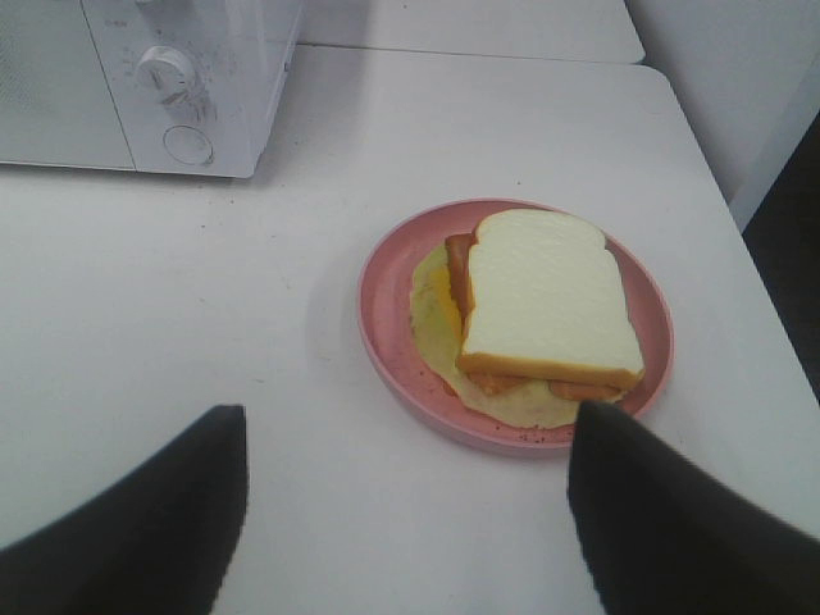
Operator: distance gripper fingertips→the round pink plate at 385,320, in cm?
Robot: 31.4 cm
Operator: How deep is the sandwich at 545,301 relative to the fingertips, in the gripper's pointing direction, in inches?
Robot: 10.3 in
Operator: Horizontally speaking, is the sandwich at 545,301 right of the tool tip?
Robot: yes
